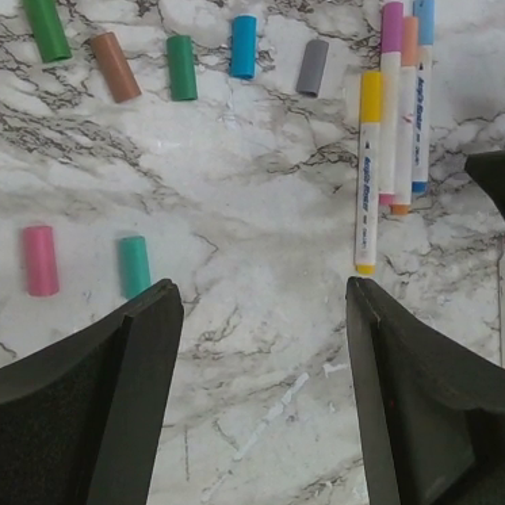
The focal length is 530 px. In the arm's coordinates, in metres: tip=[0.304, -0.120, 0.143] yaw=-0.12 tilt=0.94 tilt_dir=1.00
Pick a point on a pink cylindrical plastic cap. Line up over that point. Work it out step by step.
Pink cylindrical plastic cap: at (37, 237)
Where the gripper would land: (138, 248)
Offset right in the picture ≈ -0.045 m
Offset up in the picture ≈ 0.008 m
Picture right, in the arm's axes = (cos(yaw), sin(yaw)) = (cos(-0.12), sin(-0.12)) = (0.993, -0.120)
Picture up, in the arm's axes = (-sin(yaw), cos(yaw)) = (0.120, 0.993)
Move = offset right × picture right + offset up × picture up = -0.045 × (0.993, -0.120) + 0.008 × (0.120, 0.993) = (-0.044, 0.013) m
Target = tip + move = (0.304, -0.120) + (-0.044, 0.013) = (0.260, -0.107) m
Length of the move = √((-0.044)² + 0.013²) = 0.046 m
Already lined up (within 0.02 m)? 0.046 ≥ 0.02, so no
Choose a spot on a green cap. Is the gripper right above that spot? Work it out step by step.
Green cap: at (179, 46)
Where the gripper would land: (138, 248)
Offset right in the picture ≈ 0.020 m
Offset up in the picture ≈ 0.096 m
Picture right, in the arm's axes = (cos(yaw), sin(yaw)) = (cos(-0.12), sin(-0.12)) = (0.993, -0.120)
Picture up, in the arm's axes = (-sin(yaw), cos(yaw)) = (0.120, 0.993)
Move = offset right × picture right + offset up × picture up = 0.020 × (0.993, -0.120) + 0.096 × (0.120, 0.993) = (0.031, 0.093) m
Target = tip + move = (0.304, -0.120) + (0.031, 0.093) = (0.335, -0.027) m
Length of the move = √(0.031² + 0.093²) = 0.098 m
Lined up (within 0.02 m)? 0.098 ≥ 0.02, so no
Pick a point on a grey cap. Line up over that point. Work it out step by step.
Grey cap: at (317, 48)
Where the gripper would land: (138, 248)
Offset right in the picture ≈ 0.100 m
Offset up in the picture ≈ 0.106 m
Picture right, in the arm's axes = (cos(yaw), sin(yaw)) = (cos(-0.12), sin(-0.12)) = (0.993, -0.120)
Picture up, in the arm's axes = (-sin(yaw), cos(yaw)) = (0.120, 0.993)
Move = offset right × picture right + offset up × picture up = 0.100 × (0.993, -0.120) + 0.106 × (0.120, 0.993) = (0.112, 0.093) m
Target = tip + move = (0.304, -0.120) + (0.112, 0.093) = (0.416, -0.027) m
Length of the move = √(0.112² + 0.093²) = 0.146 m
Already lined up (within 0.02 m)? 0.146 ≥ 0.02, so no
